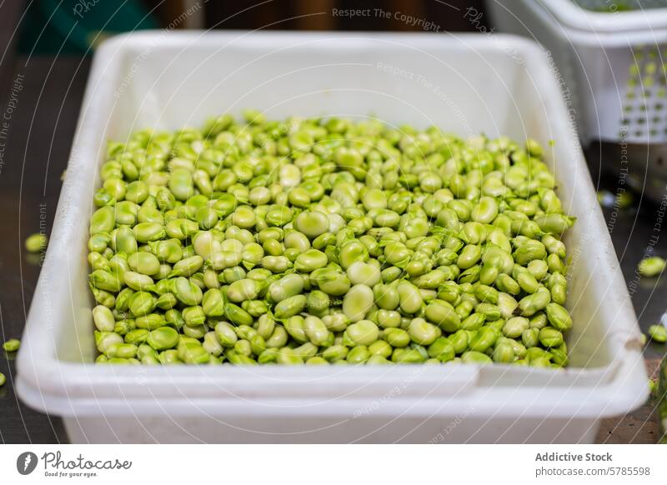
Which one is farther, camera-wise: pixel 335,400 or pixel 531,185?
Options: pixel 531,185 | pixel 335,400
pixel 531,185

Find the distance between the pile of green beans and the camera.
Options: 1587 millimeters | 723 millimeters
723 millimeters

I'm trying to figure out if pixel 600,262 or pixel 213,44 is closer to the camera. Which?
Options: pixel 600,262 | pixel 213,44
pixel 600,262

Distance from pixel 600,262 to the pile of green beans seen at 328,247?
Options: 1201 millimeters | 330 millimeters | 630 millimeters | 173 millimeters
173 millimeters

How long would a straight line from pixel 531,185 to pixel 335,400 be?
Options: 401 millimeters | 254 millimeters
254 millimeters

